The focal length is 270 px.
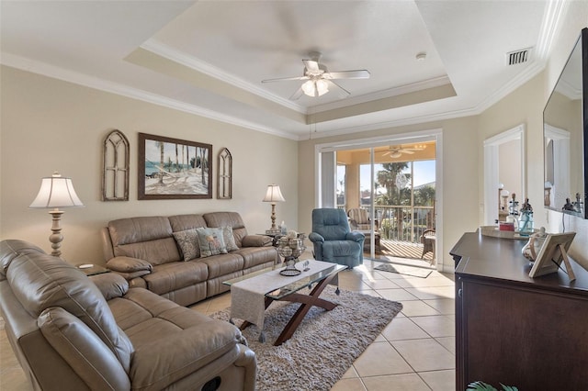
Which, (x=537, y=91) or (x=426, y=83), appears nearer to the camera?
(x=537, y=91)

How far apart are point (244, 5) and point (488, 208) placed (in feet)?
13.0

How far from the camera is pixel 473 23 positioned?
205 cm

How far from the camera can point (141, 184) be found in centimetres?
352

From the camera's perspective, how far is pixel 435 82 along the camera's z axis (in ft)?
12.2

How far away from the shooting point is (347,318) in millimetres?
2758

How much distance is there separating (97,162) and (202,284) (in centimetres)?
185

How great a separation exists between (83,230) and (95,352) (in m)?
2.65

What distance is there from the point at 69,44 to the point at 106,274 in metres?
2.03

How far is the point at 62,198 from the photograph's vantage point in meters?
2.46

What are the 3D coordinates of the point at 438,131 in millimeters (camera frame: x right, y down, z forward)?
(2346, -1035, 4441)

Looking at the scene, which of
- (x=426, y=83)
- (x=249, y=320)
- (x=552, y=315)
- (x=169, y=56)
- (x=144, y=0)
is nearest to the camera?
(x=552, y=315)

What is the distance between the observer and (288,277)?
2.66 m

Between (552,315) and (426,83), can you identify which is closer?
(552,315)

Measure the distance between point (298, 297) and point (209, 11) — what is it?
104 inches

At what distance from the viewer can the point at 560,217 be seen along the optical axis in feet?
6.57

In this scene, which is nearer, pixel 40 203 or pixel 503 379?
pixel 503 379

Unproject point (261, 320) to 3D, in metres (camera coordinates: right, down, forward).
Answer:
(-0.27, 1.03, 2.25)

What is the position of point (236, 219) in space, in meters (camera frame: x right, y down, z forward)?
(-0.92, 0.39, 4.40)

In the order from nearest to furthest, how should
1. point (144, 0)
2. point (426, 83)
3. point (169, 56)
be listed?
point (144, 0)
point (169, 56)
point (426, 83)

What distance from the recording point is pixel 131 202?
346 cm

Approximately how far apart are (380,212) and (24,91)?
593cm

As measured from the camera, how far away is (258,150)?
5.16 meters
